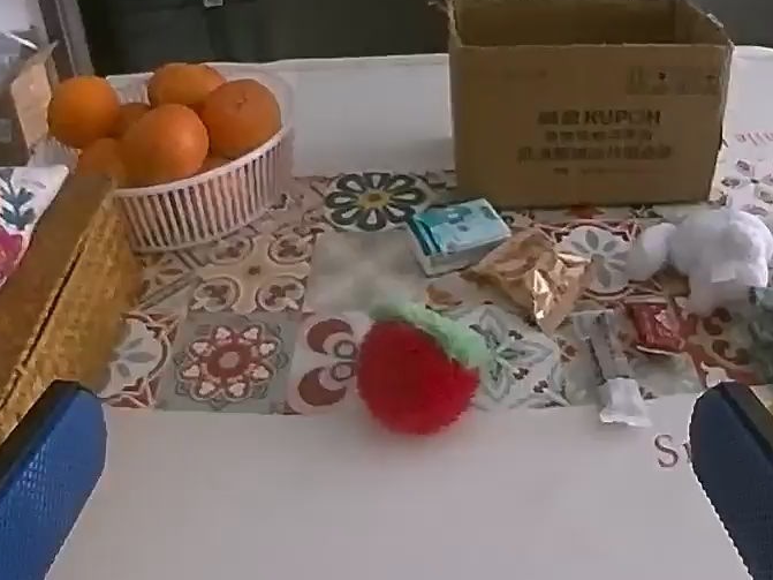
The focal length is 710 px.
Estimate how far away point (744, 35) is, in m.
0.943
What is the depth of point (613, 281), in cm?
53.1
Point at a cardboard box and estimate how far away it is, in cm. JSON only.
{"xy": [575, 96], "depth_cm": 55.3}
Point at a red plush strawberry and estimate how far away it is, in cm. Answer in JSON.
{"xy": [421, 367], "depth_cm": 40.5}
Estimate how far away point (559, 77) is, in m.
0.546
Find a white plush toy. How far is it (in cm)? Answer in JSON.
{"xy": [722, 253], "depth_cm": 47.1}
